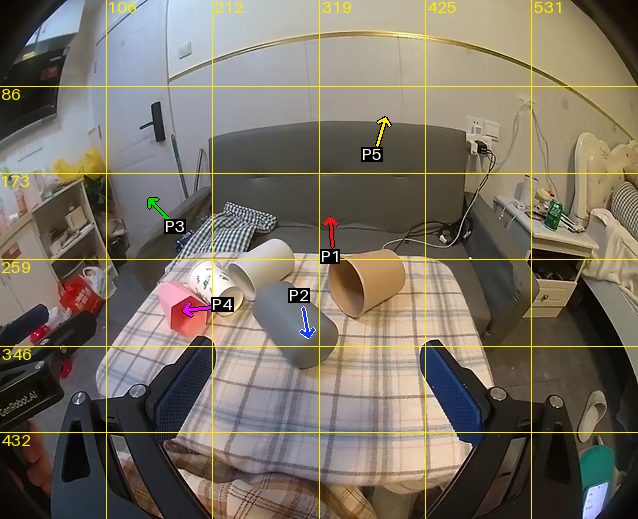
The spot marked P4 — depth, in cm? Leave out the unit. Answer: 31.9
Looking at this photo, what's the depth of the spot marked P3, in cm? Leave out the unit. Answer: 137.4
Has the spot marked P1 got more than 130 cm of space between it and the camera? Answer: No
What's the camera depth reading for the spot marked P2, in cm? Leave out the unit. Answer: 25.3
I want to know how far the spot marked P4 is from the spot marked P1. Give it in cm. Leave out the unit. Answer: 78.8
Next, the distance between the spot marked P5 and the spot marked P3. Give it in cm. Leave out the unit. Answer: 155.9
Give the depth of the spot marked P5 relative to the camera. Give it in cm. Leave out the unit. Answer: 87.2
